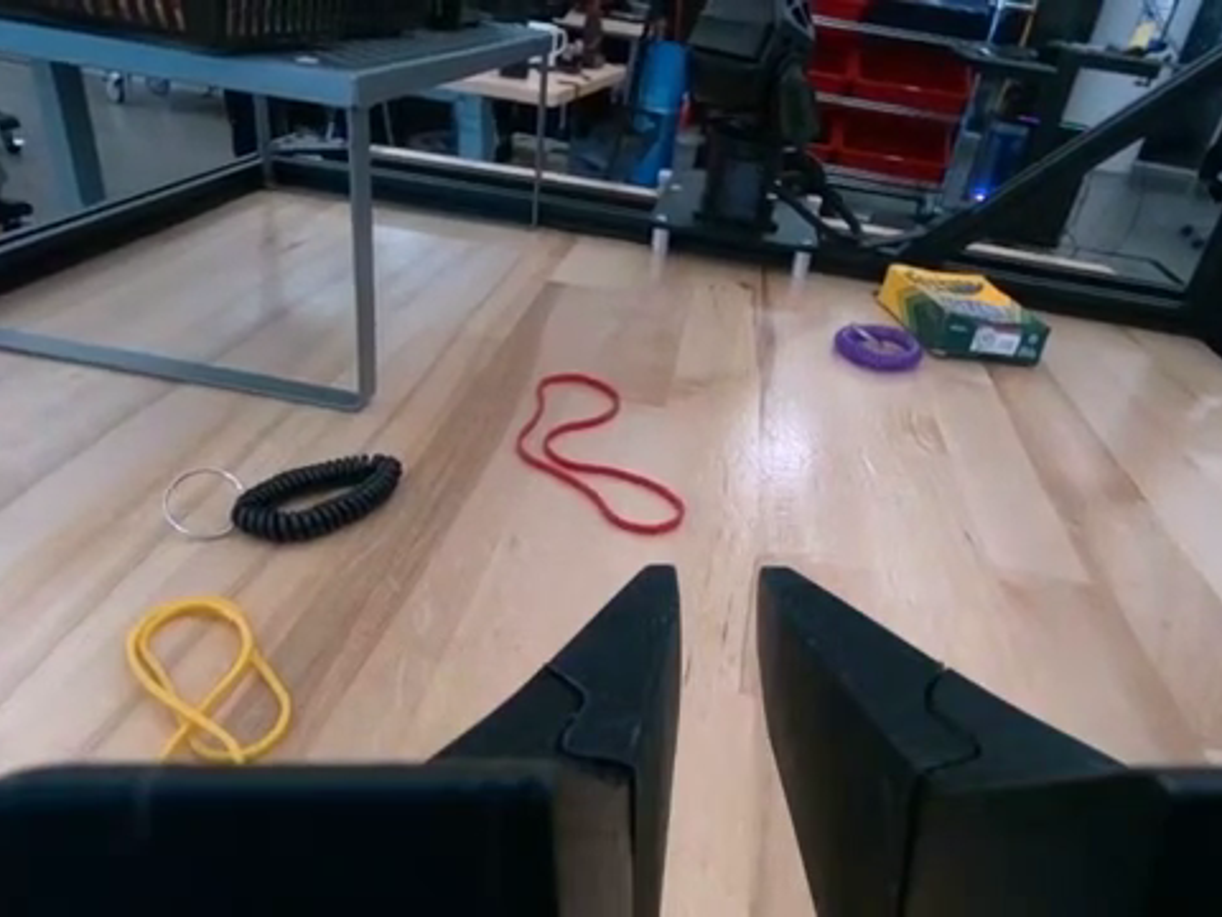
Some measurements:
Lengthwise, the black coil at (365, 472) comes in at around 5.6 cm.
In the depth comparison of the black coil at (365, 472) and the box at (963, 319), the closer one is the black coil.
